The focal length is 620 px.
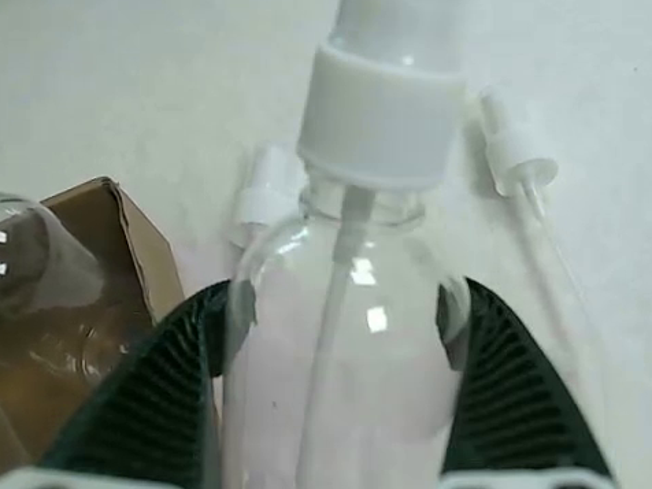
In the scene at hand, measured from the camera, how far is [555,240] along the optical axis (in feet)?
0.760

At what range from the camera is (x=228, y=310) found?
124 mm

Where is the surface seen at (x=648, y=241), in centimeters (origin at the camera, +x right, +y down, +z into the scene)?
(11.9, -0.1, 22.5)

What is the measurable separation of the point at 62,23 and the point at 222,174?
0.494 feet

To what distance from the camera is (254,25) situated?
0.319m

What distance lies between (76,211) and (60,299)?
3.8 centimetres

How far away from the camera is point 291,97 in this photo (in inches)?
11.46

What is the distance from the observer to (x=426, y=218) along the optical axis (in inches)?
9.68

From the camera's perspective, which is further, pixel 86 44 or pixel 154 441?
pixel 86 44

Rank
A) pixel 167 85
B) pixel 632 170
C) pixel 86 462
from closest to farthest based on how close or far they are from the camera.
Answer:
pixel 86 462
pixel 632 170
pixel 167 85

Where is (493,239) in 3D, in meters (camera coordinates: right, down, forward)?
(0.065, -0.002, 0.237)

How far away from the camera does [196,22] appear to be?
1.073ft

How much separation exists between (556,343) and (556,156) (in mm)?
80

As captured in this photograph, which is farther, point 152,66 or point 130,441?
point 152,66

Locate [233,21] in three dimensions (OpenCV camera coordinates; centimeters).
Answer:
(-4.8, -11.7, 32.3)

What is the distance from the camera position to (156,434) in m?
0.089

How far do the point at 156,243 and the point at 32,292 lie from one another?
0.069 metres

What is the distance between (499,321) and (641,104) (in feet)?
0.616

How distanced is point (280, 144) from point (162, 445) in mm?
202

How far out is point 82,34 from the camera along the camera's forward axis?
337mm

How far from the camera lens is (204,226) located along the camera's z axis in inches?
10.39

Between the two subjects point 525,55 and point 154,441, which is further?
point 525,55

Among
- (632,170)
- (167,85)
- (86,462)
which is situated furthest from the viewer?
(167,85)
